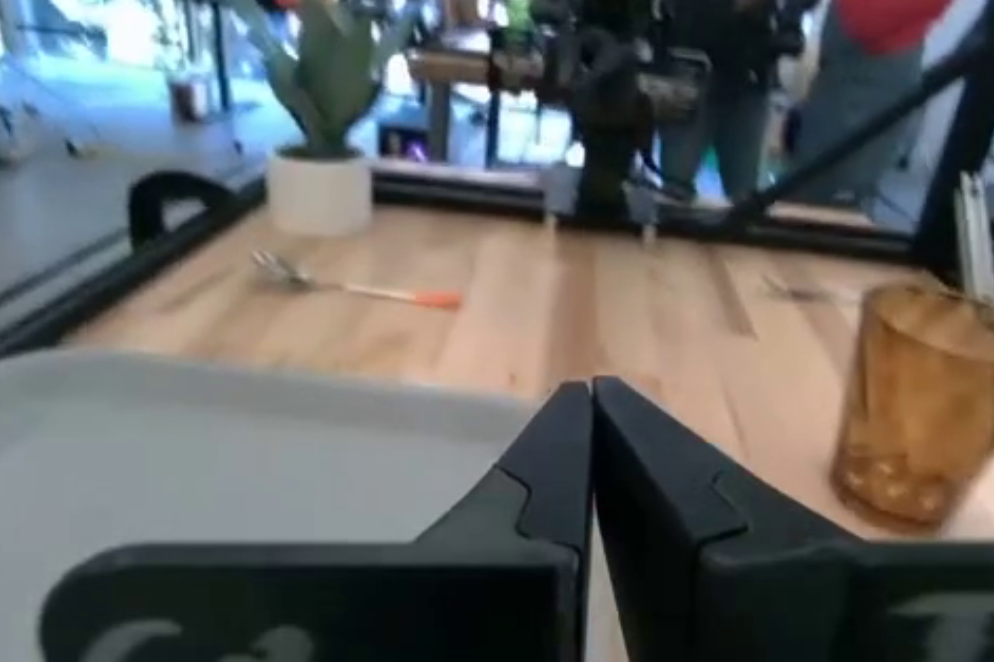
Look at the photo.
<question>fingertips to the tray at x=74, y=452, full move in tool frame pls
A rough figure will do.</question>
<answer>Left 25cm, down 15cm and forward 21cm.</answer>
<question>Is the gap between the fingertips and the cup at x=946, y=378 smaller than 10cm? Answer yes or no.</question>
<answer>No.</answer>
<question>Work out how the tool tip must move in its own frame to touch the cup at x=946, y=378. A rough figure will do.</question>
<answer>Right 19cm, down 9cm and forward 19cm.</answer>
